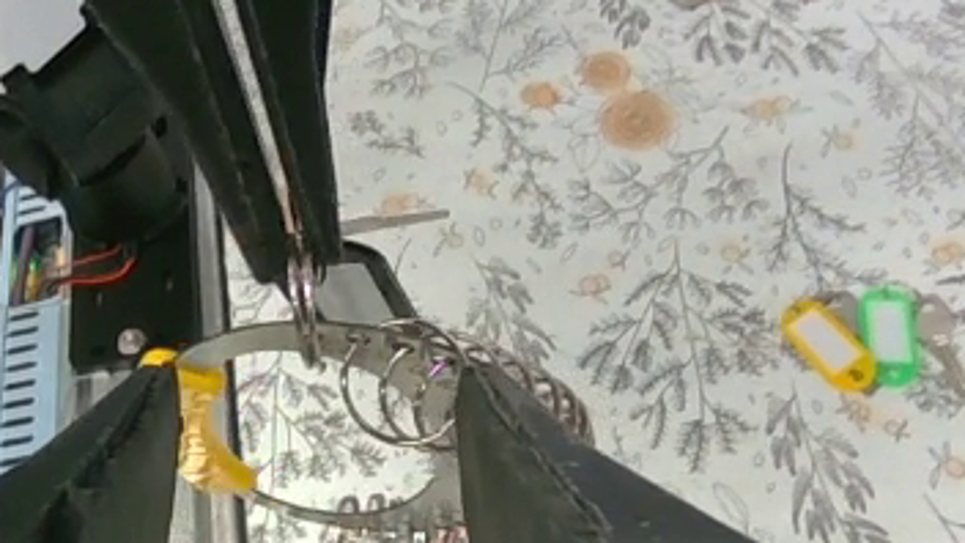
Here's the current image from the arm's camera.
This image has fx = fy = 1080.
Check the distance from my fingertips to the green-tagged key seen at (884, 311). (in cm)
41.9 cm
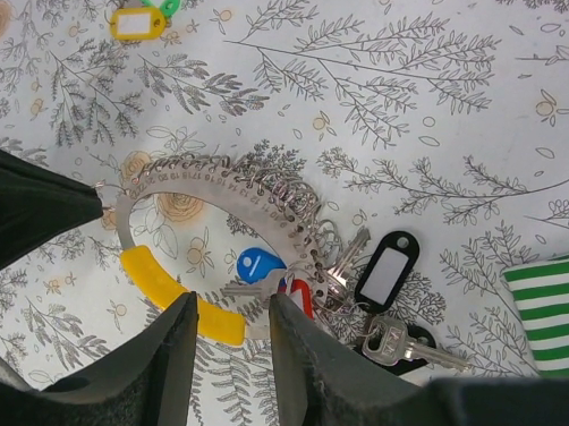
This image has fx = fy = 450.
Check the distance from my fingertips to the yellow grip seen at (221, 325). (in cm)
9.1 cm
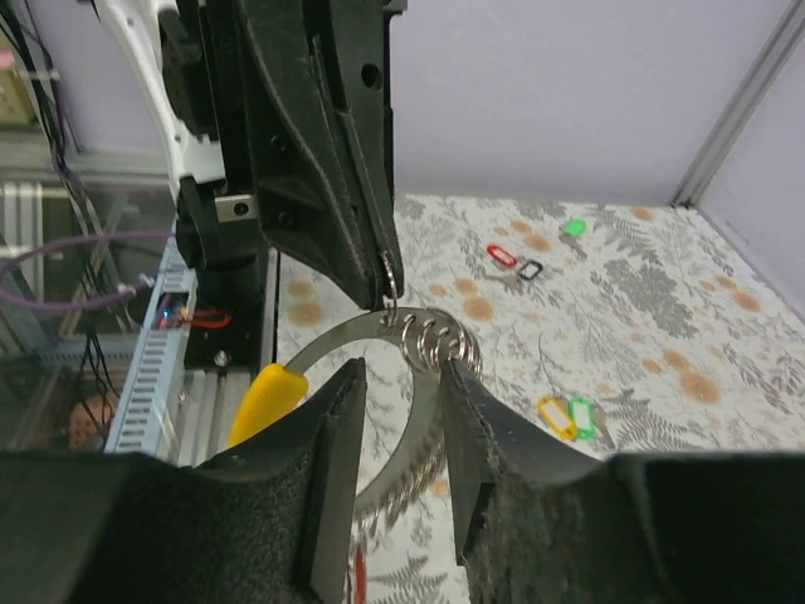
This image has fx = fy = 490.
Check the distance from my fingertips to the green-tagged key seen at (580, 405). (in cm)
40.9 cm
